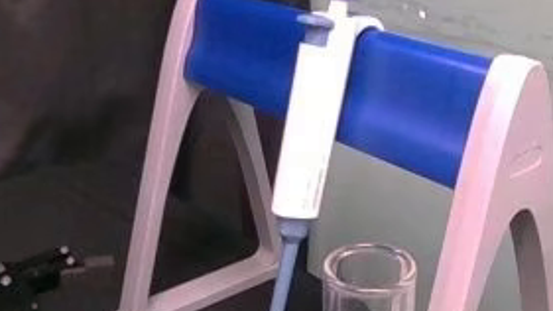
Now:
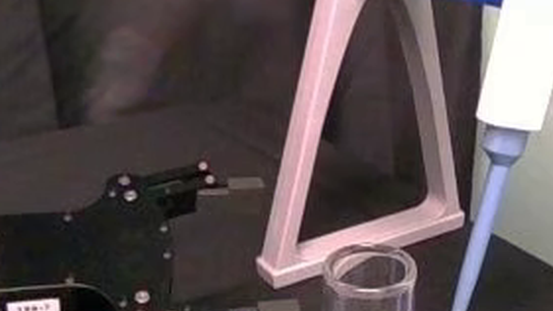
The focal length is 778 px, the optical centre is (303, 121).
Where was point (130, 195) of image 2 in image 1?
[6, 280]
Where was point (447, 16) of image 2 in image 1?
hidden
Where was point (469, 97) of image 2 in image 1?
hidden
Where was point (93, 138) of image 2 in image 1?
out of view
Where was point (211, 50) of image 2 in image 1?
[70, 118]
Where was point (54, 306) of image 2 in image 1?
out of view
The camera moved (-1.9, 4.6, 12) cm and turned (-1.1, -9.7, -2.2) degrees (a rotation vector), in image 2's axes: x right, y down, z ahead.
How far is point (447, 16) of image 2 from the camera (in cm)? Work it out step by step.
Same point in image 1: hidden, so can't triangulate
Depth ≈ 88.6 cm
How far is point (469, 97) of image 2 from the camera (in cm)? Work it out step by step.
Same point in image 1: hidden, so can't triangulate
Depth ≈ 92.3 cm
